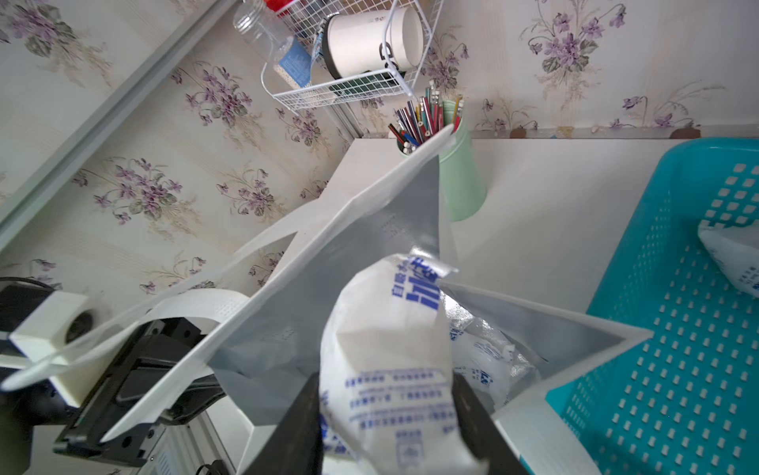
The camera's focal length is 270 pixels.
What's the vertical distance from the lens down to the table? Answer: About 0.398 meters
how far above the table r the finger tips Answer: About 0.302 meters
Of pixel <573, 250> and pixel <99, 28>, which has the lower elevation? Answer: Pixel <573, 250>
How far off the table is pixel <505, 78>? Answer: About 0.077 meters
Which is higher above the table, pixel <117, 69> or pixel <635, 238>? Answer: Pixel <117, 69>
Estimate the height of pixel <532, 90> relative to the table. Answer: About 0.051 meters
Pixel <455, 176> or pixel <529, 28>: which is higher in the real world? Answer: Pixel <529, 28>
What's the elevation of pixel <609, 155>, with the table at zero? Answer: About 0.000 meters
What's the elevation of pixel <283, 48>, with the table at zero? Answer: About 0.298 meters
